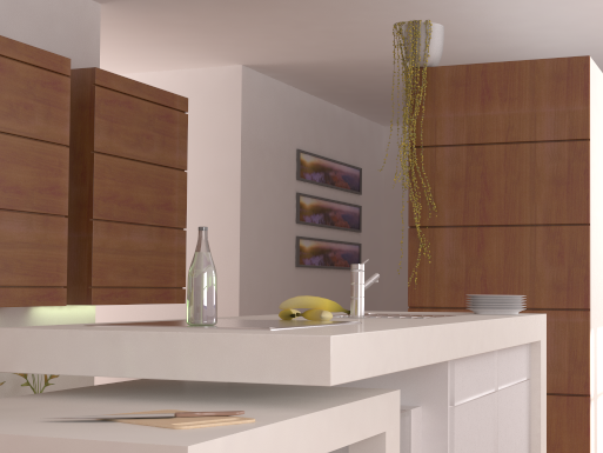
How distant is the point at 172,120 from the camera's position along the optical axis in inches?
237

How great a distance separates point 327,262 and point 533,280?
4126 millimetres

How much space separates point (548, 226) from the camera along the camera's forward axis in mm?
4888

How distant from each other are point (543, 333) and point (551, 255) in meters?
0.99

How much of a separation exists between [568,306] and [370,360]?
280cm

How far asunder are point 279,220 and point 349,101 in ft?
4.84

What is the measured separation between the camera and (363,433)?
91.2 inches

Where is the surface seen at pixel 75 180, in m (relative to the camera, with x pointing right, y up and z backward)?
(-1.14, 0.23, -5.38)

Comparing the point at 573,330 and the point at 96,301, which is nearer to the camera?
the point at 573,330

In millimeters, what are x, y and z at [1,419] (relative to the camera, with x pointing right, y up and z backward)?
(-554, -358, -1975)

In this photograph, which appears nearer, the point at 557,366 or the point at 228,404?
the point at 228,404

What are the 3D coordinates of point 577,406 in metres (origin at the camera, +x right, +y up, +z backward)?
(1.29, -0.84, -4.78)

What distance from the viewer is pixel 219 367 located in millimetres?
2160

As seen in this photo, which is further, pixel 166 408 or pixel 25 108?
pixel 25 108

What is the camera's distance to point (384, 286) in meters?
10.2

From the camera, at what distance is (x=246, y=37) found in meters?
6.75

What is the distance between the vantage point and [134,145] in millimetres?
5669

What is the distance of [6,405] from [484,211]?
10.6 ft

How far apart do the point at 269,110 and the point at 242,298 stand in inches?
58.4

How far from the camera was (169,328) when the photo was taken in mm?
2373

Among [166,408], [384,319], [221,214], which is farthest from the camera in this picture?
[221,214]

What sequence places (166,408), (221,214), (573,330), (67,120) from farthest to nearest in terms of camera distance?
1. (221,214)
2. (67,120)
3. (573,330)
4. (166,408)

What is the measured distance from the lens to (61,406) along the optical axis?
219 cm
